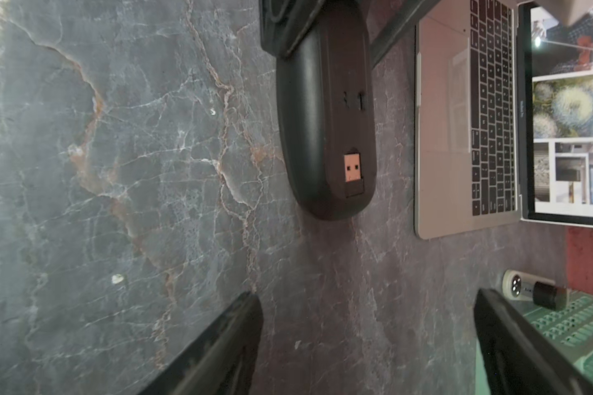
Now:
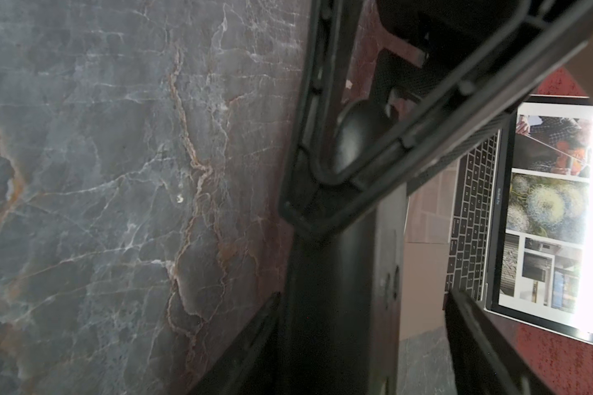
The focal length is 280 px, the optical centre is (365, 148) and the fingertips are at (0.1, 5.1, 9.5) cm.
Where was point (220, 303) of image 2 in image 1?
[261, 196]
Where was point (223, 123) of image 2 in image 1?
[234, 50]
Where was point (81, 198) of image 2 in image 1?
[142, 110]
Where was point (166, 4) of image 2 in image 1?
out of view
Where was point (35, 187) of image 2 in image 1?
[110, 103]
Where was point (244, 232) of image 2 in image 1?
[270, 140]
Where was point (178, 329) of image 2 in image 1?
[232, 213]
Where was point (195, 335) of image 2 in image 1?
[246, 219]
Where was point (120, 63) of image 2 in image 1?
[147, 6]
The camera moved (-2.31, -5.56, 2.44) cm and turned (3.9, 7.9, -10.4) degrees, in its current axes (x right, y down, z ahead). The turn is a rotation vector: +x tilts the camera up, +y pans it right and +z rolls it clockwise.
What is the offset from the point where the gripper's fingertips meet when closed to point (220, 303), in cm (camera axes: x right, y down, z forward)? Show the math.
Match in image 1: (261, 196)
Lens distortion: small
Corrected for the turn = (261, 196) rotated by (-3.9, -7.9, 10.4) degrees = (203, 195)
Disparity in y = 195 − 303 = -108 px
Pixels from centre = 195 − 148 = 47 px
Depth = (focal length × move down − pixels from centre × move ahead) / disparity = (280 × (-5.56) − 47 × 2.44) / (-108) = (-1556.8 − 114.68) / (-108) = -1671.48 / (-108) = 15.5 cm
Right of the camera ≈ -8.0 cm
Down from the camera ≈ 8.0 cm
Offset = (right, down, depth) − fingertips = (-8.0, 8.0, 15.5) − (0.1, 5.1, 9.5) = (-8.1, 2.9, 6.0) cm
Between the fingers? no
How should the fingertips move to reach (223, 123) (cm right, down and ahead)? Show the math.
Match in image 1: (234, 50)
Lens distortion: small
Corrected for the turn = (234, 50) rotated by (-3.9, -7.9, 10.4) degrees = (208, 38)
Disparity in y = 38 − 123 = -85 px
Pixels from centre = 38 − 148 = -110 px
Depth = (focal length × move down − pixels from centre × move ahead) / disparity = (280 × (-5.56) − (-110) × 2.44) / (-85) = (-1556.8 − (-268.4)) / (-85) = -1288.4 / (-85) = 15.2 cm
Right of the camera = (x − centre x) × depth / focal length = (223 − 365) × 15.2 / 280 = -7.7 cm
Down from the camera = (y − centre y) × depth / focal length = (123 − 148) × 15.2 / 280 = -1.4 cm
Offset = (right, down, depth) − fingertips = (-7.7, -1.4, 15.2) − (0.1, 5.1, 9.5) = (-7.8, -6.5, 5.7) cm
Between the fingers? no
